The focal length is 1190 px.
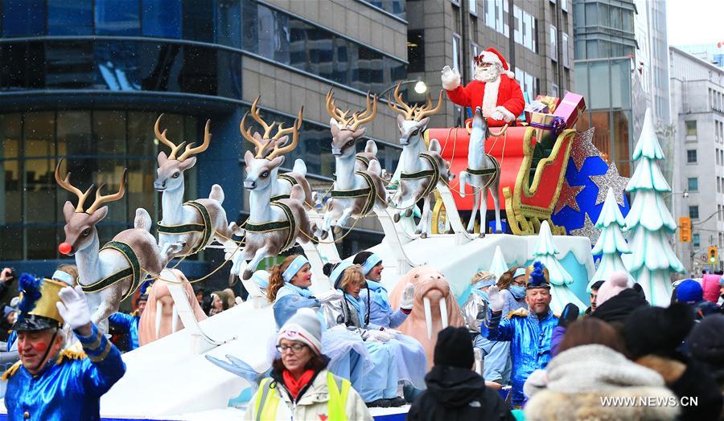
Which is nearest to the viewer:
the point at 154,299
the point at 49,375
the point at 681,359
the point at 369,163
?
the point at 681,359

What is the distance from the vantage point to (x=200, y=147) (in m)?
13.2

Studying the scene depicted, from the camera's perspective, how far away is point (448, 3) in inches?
1849

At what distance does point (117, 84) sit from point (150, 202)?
3233 millimetres

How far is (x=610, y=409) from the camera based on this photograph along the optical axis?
14.9 feet

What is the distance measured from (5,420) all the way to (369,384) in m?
3.30

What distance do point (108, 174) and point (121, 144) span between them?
850 mm

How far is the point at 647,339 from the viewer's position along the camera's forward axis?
498 cm

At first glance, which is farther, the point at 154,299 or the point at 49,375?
the point at 154,299

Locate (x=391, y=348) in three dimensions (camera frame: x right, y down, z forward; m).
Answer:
(0.26, 1.22, 10.55)

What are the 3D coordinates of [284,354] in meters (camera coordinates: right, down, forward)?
(-0.40, 0.75, 6.14)

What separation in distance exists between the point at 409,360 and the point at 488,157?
8.13 meters

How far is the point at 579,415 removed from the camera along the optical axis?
4.54 metres

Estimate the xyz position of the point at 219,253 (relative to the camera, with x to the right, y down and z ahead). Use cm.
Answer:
(-374, 113, 3116)

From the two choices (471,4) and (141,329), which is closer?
(141,329)

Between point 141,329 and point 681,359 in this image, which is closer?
point 681,359

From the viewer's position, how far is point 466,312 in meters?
12.7

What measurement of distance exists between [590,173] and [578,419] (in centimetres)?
1736

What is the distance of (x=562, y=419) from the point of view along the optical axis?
459 centimetres

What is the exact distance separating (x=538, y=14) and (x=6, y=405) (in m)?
51.8

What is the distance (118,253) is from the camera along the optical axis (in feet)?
38.8

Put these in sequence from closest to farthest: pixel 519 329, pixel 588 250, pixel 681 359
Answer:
1. pixel 681 359
2. pixel 519 329
3. pixel 588 250

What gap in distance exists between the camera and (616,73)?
5700cm
